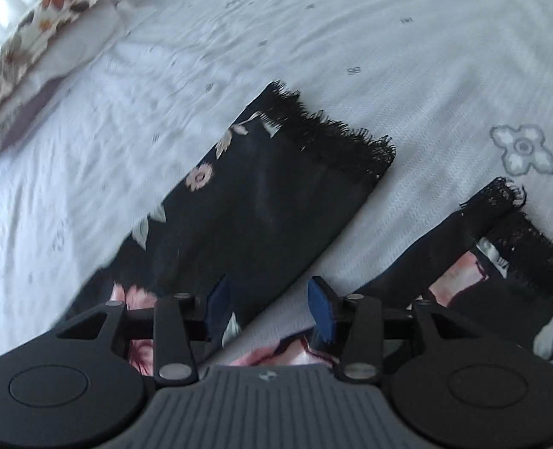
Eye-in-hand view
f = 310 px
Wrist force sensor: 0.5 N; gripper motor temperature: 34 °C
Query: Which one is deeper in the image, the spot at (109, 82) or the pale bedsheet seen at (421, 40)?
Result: The spot at (109, 82) is the more distant one.
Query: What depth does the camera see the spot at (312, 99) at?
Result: 9.1 inches from the camera.
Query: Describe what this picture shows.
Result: A black gripper with blue-tipped fingers is held over dark floral fabric with a frayed edge, lying on a pale sheet.
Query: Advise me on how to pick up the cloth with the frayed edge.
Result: Pinch a fold gently, avoiding the fringe.
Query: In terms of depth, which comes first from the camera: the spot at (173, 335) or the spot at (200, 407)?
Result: Closer: the spot at (200, 407)
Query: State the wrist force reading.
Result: 0.5 N
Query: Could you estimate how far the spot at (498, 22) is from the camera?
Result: Its depth is about 6.9 inches.
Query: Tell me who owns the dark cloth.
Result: I can't tell who owns it from the photo.
